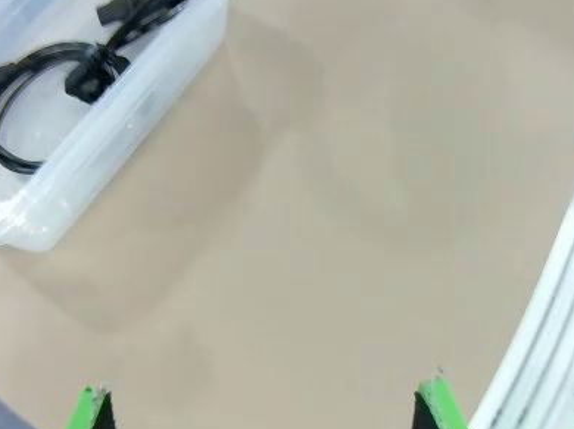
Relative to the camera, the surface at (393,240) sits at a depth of 0.460 metres.
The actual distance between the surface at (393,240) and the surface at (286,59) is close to 0.210 metres.
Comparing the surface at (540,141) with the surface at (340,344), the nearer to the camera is the surface at (340,344).
